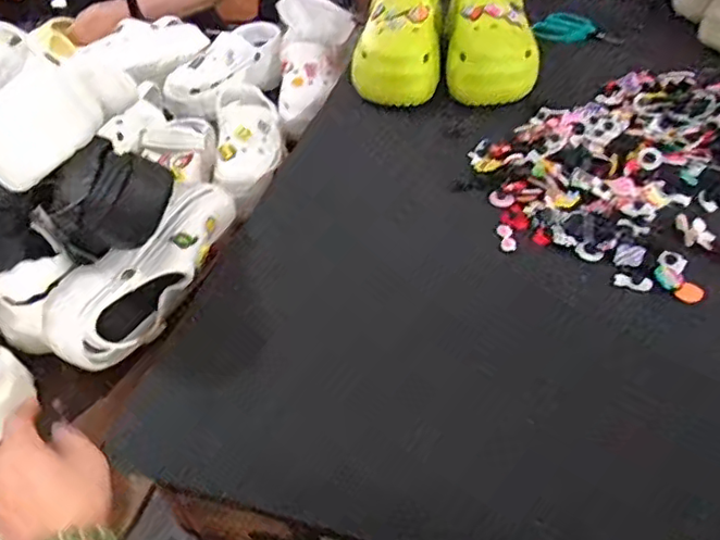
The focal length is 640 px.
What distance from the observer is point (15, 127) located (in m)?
0.515

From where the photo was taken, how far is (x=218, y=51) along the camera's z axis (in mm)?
1038

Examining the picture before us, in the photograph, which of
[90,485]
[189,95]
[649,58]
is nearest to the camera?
[90,485]

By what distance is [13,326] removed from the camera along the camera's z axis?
65.8 cm

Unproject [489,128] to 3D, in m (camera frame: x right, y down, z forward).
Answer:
(0.155, -0.169, 0.772)

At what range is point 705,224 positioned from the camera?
0.619 m

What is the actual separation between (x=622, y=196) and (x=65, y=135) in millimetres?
533

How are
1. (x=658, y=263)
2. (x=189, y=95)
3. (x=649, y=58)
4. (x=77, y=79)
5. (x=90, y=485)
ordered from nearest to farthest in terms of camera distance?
(x=90, y=485) < (x=77, y=79) < (x=658, y=263) < (x=649, y=58) < (x=189, y=95)

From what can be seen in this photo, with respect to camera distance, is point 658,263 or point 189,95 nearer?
point 658,263

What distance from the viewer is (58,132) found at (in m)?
0.523

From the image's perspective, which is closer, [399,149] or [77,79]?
[77,79]

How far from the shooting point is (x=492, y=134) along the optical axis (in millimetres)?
765

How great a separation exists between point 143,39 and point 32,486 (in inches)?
33.01

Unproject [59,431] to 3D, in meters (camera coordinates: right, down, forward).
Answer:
(-0.228, 0.123, 0.473)

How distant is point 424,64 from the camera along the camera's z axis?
82.1cm

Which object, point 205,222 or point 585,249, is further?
point 205,222

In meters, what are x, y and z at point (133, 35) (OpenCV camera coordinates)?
(-0.373, -0.386, 1.038)

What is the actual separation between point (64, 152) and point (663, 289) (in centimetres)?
53.2

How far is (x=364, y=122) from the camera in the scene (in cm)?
85.6

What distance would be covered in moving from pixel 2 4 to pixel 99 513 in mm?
1345

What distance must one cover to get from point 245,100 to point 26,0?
31.22 inches

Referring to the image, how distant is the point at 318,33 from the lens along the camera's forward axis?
3.409 ft

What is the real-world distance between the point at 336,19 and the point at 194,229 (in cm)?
54.1
